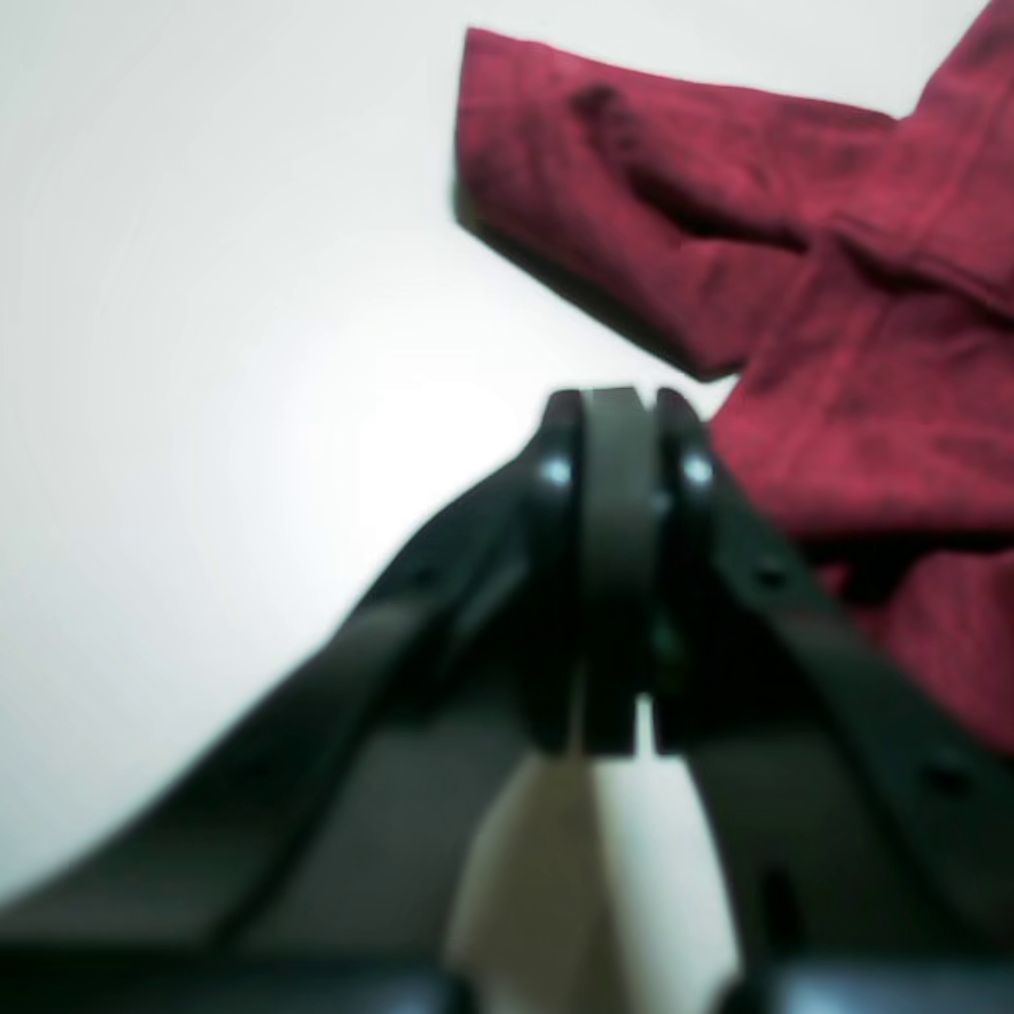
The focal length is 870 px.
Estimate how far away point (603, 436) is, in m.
0.106
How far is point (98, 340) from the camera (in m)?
0.152
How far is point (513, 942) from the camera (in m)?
0.124
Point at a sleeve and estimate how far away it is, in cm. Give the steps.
Pixel: (663, 181)
Endpoints: (459, 176), (804, 248)
Span in pixels = √((804 - 459)² + (248 - 176)²) = 352 px
True span ≈ 7.4 cm
Depth = focal length · true span / span in pixels = 870 · 7.4 / 352 = 18.3 cm
